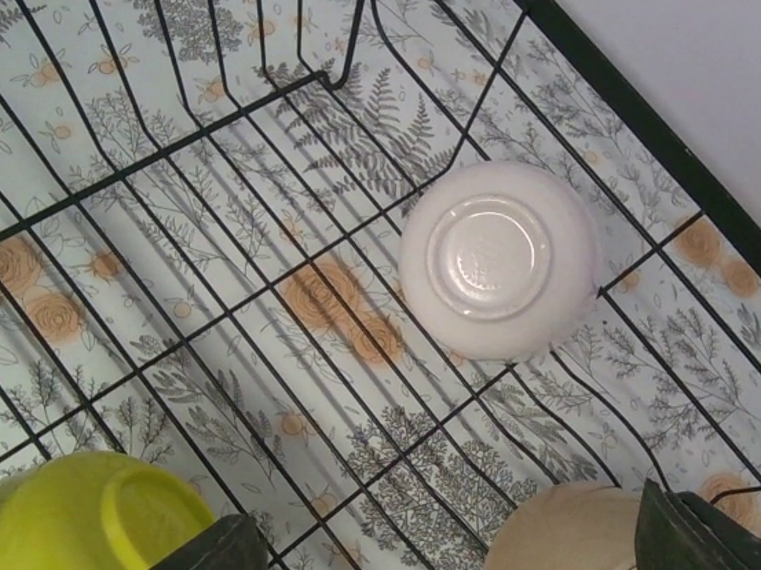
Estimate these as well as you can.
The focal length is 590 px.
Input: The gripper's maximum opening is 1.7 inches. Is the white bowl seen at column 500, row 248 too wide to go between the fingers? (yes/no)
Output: Yes.
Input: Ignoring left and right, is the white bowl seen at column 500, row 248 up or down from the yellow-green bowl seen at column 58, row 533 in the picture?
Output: Up.
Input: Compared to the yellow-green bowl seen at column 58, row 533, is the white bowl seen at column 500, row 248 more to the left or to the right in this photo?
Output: Right.
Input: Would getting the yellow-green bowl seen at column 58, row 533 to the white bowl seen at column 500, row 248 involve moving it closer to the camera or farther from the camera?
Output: Farther.
